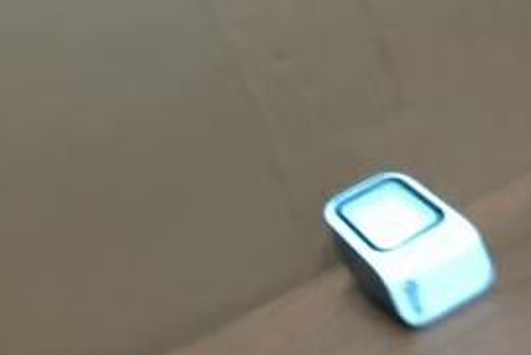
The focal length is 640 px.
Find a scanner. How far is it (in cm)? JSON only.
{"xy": [410, 246], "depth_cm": 52.5}
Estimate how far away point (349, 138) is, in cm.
65.6
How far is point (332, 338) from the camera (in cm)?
56.6
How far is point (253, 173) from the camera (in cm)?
65.2
